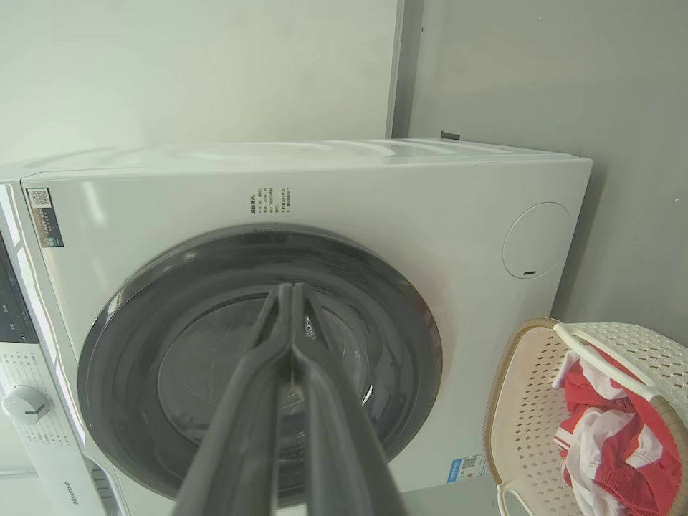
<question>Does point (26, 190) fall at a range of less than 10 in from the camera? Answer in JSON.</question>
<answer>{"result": false}</answer>
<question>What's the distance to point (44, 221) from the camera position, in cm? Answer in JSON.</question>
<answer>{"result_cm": 35.5}</answer>
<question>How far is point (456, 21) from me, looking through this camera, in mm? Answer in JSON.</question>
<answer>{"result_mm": 885}</answer>
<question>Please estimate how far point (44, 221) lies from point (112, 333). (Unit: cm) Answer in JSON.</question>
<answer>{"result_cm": 14.5}</answer>
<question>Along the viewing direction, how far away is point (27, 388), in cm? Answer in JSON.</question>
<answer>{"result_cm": 44.9}</answer>
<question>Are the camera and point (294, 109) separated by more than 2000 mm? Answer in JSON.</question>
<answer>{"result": false}</answer>
